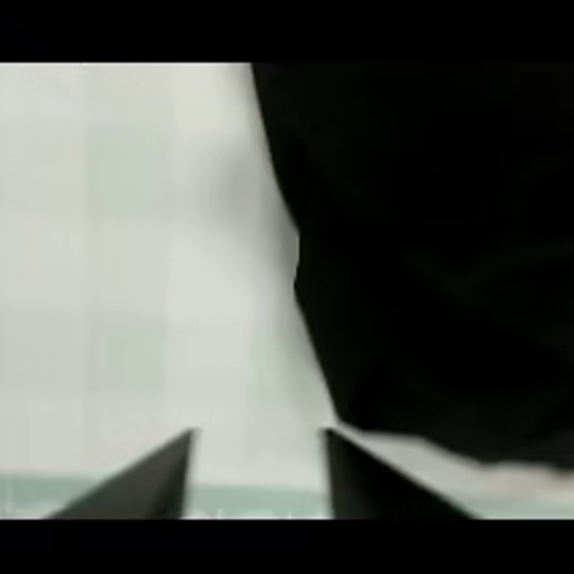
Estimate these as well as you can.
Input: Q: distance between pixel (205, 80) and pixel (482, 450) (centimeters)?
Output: Somewhere around 22.5 centimeters.
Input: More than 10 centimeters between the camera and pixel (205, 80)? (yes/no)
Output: yes
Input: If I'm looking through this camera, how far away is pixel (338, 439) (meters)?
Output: Around 0.181 meters.
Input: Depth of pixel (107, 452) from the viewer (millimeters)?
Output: Roughly 312 millimeters from the viewpoint.
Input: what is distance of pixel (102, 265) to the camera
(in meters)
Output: Pixel (102, 265) sits about 0.302 meters away.
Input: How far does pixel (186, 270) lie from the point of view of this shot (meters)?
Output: Estimated at 0.306 meters.
